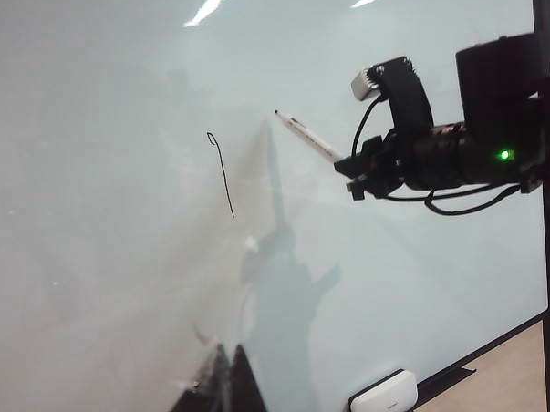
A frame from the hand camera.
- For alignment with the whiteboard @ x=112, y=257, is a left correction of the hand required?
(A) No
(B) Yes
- B
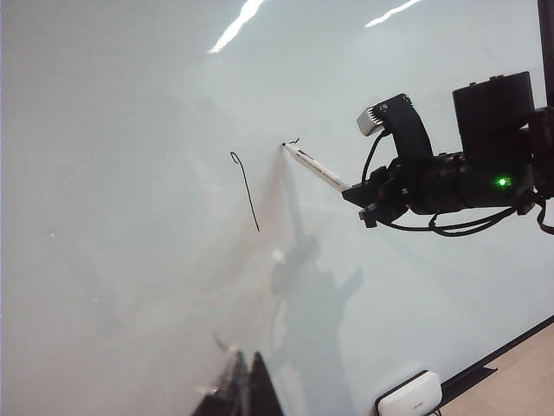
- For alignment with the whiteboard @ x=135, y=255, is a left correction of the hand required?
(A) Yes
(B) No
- A
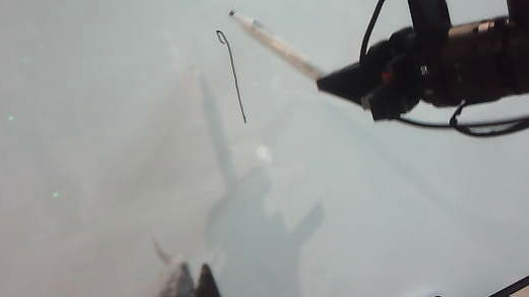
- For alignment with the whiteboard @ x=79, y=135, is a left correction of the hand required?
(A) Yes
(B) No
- A
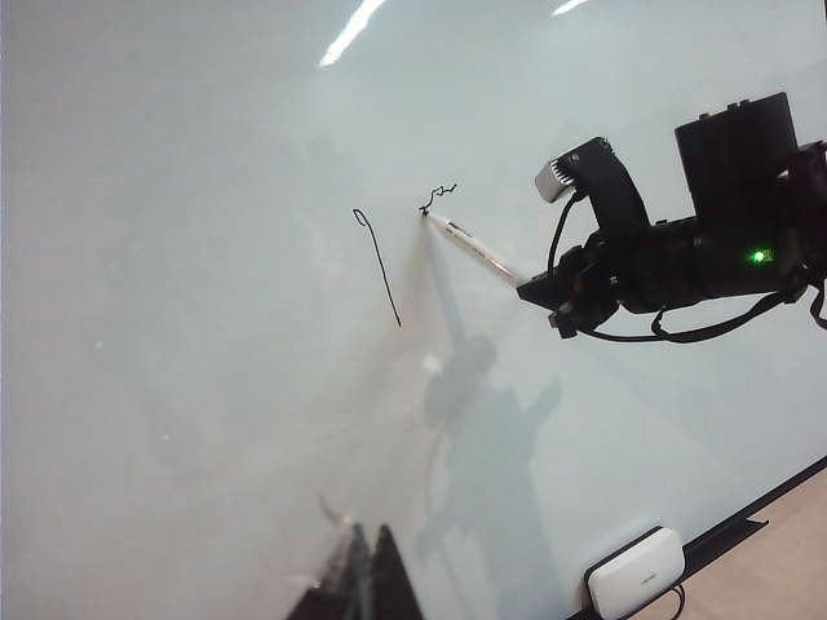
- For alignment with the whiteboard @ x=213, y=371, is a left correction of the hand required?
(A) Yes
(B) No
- A
